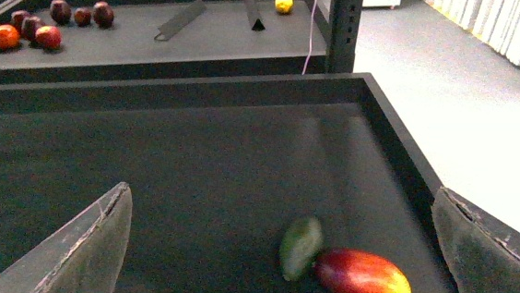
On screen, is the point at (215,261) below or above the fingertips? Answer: below
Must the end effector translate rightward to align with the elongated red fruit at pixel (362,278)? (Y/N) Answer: Y
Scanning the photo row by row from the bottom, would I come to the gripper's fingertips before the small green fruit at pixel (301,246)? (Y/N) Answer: N
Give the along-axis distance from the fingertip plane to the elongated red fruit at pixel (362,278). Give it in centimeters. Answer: roughly 22.0cm
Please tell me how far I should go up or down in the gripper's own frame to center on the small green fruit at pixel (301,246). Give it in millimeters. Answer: 339mm down
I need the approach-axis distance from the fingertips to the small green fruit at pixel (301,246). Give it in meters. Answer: roughly 0.273m
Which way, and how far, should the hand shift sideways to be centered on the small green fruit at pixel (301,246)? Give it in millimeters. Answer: 59mm to the right
